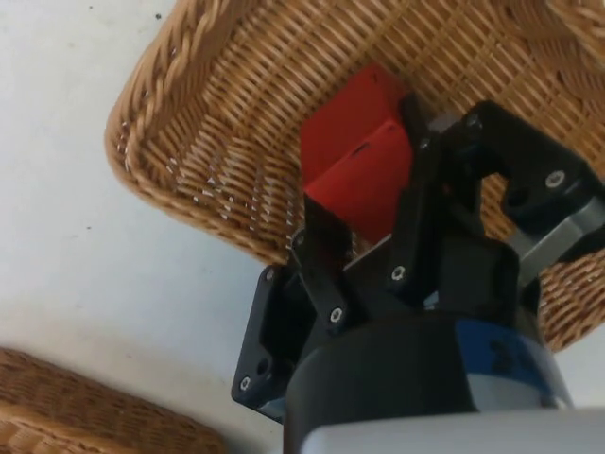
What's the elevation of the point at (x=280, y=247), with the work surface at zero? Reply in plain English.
It's 2.5 inches up.

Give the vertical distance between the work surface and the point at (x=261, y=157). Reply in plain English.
It's 0.8 inches up.

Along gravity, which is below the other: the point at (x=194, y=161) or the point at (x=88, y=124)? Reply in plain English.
It's the point at (x=88, y=124).

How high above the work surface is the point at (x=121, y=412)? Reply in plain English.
It's 0.9 inches up.

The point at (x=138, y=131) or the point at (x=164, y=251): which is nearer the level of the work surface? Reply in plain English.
The point at (x=164, y=251) is lower.

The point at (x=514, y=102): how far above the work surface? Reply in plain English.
Its height is 0.6 inches.

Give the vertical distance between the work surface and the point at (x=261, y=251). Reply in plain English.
Its height is 2.7 inches.

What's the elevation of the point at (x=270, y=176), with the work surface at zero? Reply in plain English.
Its height is 1.1 inches.

